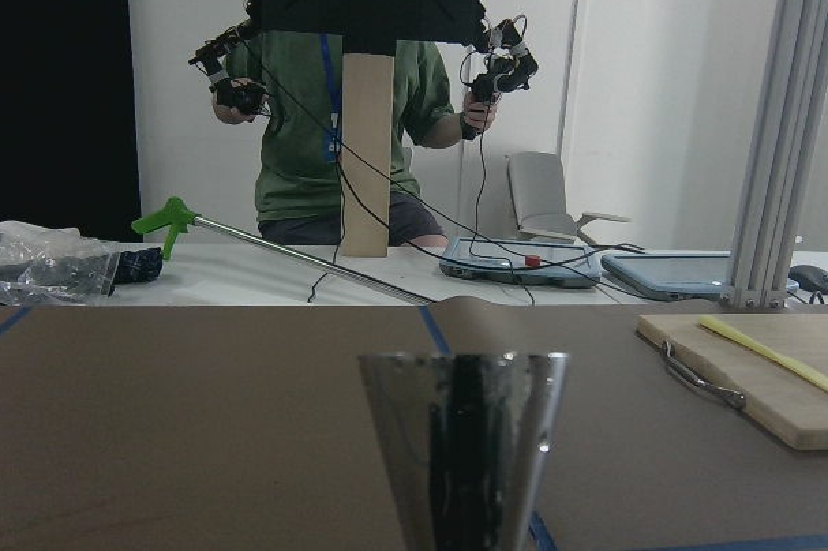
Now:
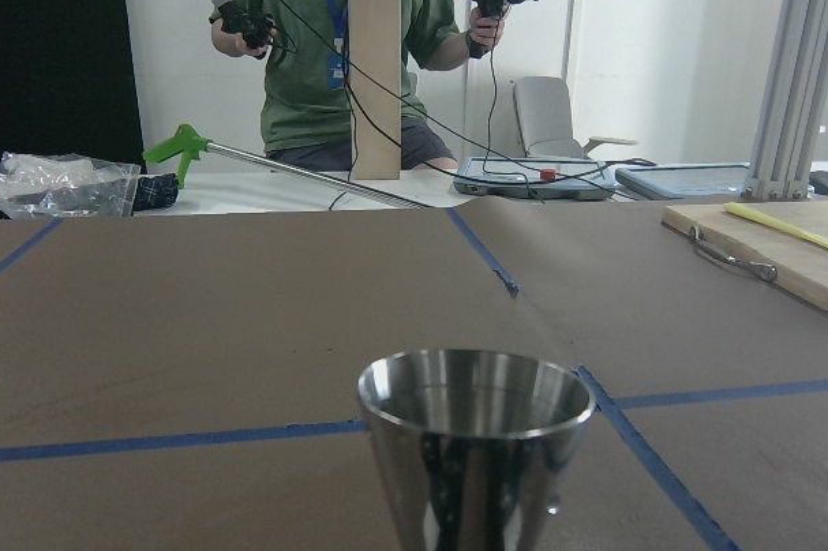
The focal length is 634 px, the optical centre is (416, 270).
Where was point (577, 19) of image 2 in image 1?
[572, 99]
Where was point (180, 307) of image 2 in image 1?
[131, 422]
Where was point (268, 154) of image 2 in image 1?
[259, 224]
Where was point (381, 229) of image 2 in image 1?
[352, 330]
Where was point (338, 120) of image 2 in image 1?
[331, 194]
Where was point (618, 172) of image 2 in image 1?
[604, 259]
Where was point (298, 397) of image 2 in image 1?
[233, 543]
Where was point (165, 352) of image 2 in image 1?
[105, 479]
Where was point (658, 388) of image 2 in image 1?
[610, 542]
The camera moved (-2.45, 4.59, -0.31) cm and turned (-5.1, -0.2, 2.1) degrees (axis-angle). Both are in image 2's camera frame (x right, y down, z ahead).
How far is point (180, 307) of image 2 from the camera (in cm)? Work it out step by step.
In image 1: (131, 422)
Lens distortion: small
With the camera's turn undone = (131, 422) rotated by (5.1, 0.2, -2.1) degrees = (143, 373)
Shift in y = 373 - 307 = 66 px
Pixels from centre = 373 - 270 = 103 px
Depth = (focal length * move down - pixels from centre * move ahead) / shift = (634 * 4.59 - 103 * (-0.31)) / 66 = (2910.06 - (-31.93)) / 66 = 2941.99 / 66 = 44.6 cm
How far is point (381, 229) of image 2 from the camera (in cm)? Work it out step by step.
In image 1: (352, 330)
Lens distortion: small
With the camera's turn undone = (352, 330) rotated by (5.1, 0.2, -2.1) degrees = (356, 276)
Shift in y = 276 - 229 = 47 px
Pixels from centre = 276 - 270 = 6 px
Depth = (focal length * move down - pixels from centre * move ahead) / shift = (634 * 4.59 - 6 * (-0.31)) / 47 = (2910.06 - (-1.86)) / 47 = 2911.92 / 47 = 62.0 cm
